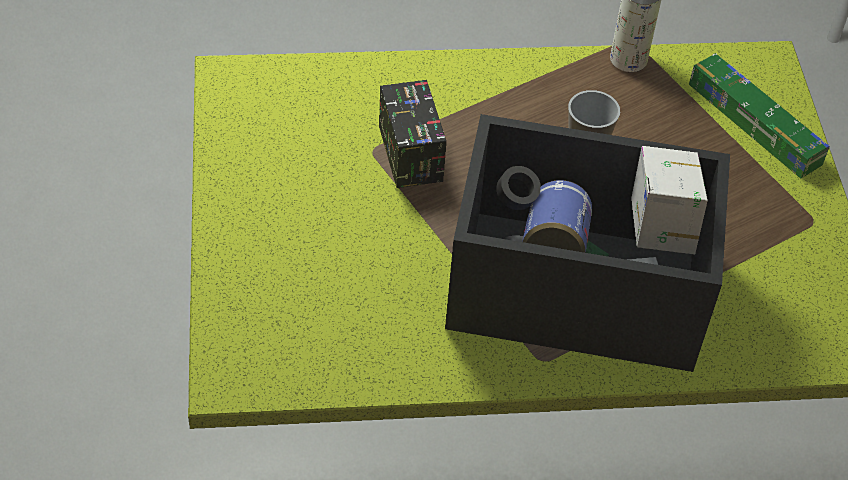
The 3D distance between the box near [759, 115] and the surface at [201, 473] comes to 1.16 meters.
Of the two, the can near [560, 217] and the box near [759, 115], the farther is the box.
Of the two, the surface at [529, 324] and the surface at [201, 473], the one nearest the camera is the surface at [529, 324].
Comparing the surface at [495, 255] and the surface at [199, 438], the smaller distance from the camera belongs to the surface at [495, 255].
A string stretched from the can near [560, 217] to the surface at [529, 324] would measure 0.14 meters.
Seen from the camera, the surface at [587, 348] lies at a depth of 1.75 meters.
